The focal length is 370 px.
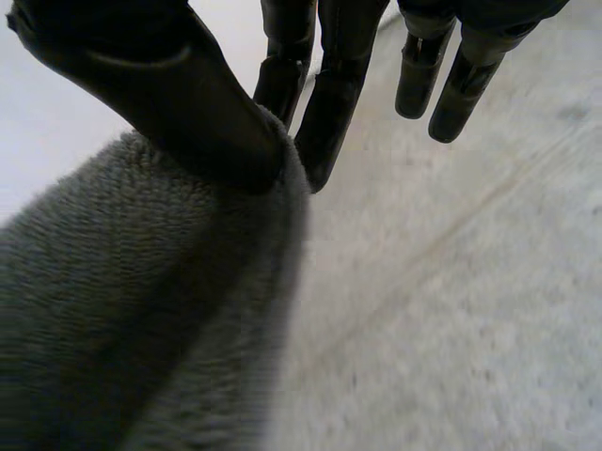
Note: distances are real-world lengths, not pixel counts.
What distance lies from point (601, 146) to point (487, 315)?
1.226 ft

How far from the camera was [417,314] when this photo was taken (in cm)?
57.9

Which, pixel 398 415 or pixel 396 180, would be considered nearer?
pixel 398 415

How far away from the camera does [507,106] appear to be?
2.430 feet

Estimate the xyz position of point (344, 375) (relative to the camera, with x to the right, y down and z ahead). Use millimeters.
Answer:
(72, 234, 564)

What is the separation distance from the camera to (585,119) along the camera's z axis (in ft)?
2.20

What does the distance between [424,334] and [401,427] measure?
0.13 metres

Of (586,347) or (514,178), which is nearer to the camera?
(586,347)

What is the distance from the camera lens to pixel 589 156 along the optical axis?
631mm

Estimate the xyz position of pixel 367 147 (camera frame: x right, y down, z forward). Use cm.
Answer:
(14.8, -15.9, 79.2)

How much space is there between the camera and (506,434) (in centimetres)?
46.7

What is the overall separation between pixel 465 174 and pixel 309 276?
1.133 feet

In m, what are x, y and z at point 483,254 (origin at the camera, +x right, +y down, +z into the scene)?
(0.300, 0.052, 0.598)

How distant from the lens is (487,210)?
2.082 feet

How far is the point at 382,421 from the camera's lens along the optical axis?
0.52 m

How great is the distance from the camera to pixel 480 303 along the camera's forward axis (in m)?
0.56

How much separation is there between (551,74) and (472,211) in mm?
372

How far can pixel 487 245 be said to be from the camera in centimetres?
60.3

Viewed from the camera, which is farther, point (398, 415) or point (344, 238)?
point (344, 238)

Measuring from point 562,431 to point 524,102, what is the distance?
0.58m

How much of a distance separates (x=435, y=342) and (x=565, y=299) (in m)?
0.19
